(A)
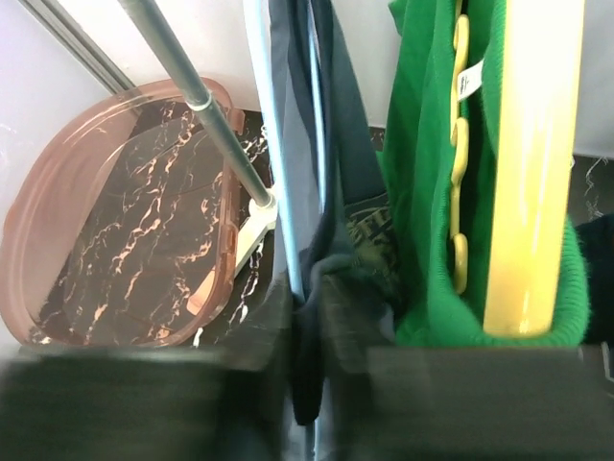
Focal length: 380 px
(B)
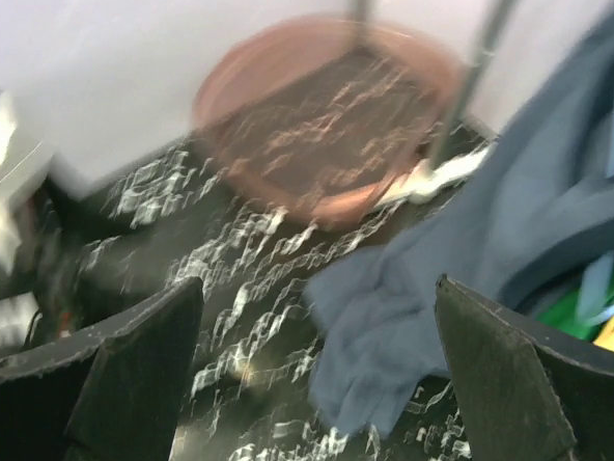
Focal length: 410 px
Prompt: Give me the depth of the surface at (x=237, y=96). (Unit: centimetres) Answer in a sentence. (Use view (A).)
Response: The camera is separated from the surface at (x=237, y=96) by 64 cm.

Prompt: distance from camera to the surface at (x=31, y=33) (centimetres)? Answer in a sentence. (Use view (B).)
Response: Relative to the camera, the surface at (x=31, y=33) sits at a depth of 49 cm.

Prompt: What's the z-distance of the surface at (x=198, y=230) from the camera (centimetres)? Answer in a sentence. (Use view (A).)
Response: The surface at (x=198, y=230) sits 60 cm from the camera.

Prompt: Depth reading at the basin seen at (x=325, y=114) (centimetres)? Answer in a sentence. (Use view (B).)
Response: Seen from the camera, the basin seen at (x=325, y=114) lies at a depth of 74 cm.

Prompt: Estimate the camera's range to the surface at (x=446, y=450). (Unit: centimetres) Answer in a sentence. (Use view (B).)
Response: The scene depth at the surface at (x=446, y=450) is 47 cm.

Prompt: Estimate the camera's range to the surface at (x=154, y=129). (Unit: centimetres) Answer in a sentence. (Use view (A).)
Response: The surface at (x=154, y=129) lies at roughly 69 cm from the camera.

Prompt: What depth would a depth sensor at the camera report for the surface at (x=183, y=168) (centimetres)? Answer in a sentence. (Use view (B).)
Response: The scene depth at the surface at (x=183, y=168) is 68 cm.

